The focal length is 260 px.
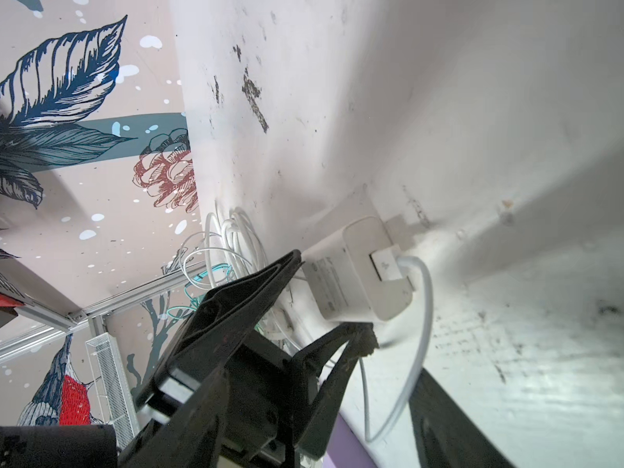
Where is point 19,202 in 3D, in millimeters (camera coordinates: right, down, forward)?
(-519, -52, 481)

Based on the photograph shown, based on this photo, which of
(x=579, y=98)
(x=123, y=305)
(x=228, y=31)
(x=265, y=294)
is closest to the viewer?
(x=579, y=98)

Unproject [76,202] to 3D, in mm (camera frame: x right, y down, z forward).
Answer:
(-469, -59, 536)

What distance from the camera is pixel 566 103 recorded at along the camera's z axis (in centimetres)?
6.3

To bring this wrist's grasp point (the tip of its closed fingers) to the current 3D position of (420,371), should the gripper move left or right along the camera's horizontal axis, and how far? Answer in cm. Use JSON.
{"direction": "right", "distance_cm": 3.5}

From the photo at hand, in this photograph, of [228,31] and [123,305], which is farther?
[123,305]

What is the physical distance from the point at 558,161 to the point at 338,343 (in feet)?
0.496

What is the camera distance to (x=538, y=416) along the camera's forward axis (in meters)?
0.096

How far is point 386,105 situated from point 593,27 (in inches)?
2.39

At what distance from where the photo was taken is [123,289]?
0.882 metres

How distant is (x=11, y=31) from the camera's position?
309mm

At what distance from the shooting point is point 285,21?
14.4 cm

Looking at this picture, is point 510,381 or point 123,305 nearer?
point 510,381

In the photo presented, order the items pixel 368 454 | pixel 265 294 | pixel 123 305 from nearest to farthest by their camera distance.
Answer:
pixel 265 294 < pixel 368 454 < pixel 123 305

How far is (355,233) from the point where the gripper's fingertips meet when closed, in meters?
0.061

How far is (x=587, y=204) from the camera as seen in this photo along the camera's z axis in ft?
0.217

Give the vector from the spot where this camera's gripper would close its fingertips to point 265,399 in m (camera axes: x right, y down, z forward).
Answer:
(-0.030, 0.046, 0.069)

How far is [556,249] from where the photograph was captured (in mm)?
75

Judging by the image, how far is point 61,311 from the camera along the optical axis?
2.640ft

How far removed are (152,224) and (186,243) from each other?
0.158 meters

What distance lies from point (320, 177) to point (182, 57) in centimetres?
30.5

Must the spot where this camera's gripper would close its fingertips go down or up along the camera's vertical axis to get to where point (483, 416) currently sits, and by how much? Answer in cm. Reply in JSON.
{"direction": "down", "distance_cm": 2.9}

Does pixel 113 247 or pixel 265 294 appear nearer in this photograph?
pixel 265 294

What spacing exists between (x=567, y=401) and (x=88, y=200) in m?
0.718

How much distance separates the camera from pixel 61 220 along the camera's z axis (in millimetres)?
553

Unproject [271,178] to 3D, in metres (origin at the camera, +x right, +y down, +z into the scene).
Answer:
(-0.035, -0.046, 0.230)
